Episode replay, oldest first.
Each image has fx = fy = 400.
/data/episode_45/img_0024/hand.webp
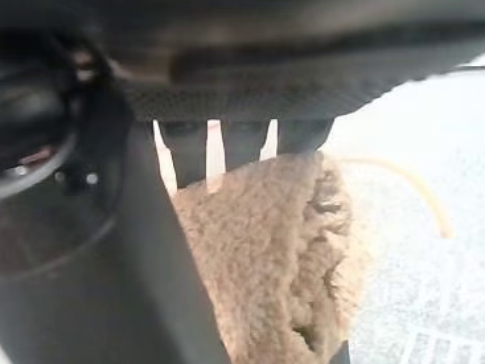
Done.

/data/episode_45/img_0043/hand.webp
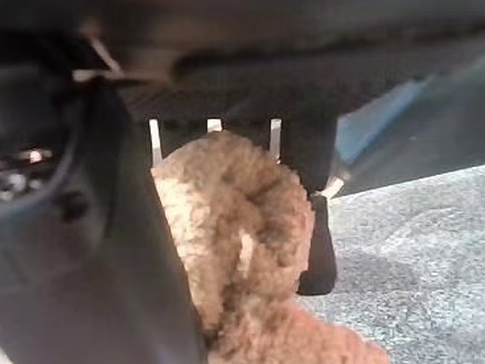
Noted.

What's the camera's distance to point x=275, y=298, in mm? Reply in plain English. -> 92 millimeters or so.
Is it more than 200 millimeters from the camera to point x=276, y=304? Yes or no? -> no
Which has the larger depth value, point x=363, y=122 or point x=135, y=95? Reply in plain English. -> The more distant is point x=363, y=122.
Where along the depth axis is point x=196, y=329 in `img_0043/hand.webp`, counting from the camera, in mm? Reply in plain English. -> About 83 millimeters.
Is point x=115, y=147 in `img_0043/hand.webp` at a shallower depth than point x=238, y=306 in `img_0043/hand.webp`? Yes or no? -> yes
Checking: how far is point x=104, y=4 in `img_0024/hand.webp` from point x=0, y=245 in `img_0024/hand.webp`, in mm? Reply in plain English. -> 32 millimeters
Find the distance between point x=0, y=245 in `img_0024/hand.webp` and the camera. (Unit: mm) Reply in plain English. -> I'd say 49 millimeters.
